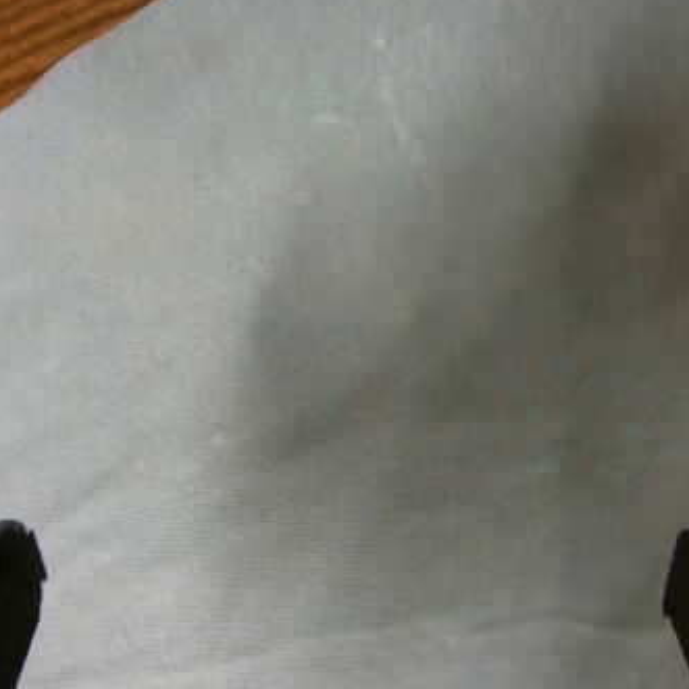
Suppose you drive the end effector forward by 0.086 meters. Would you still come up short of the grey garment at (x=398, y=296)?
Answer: No.
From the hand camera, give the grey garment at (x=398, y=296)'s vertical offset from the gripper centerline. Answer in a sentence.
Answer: In the gripper's frame, the grey garment at (x=398, y=296) sits relative to its pointing line, up or down, at 0.014 meters up.
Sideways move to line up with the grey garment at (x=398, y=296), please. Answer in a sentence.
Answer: The side-to-side move that centers the gripper on the grey garment at (x=398, y=296) is 0.009 meters to the right.
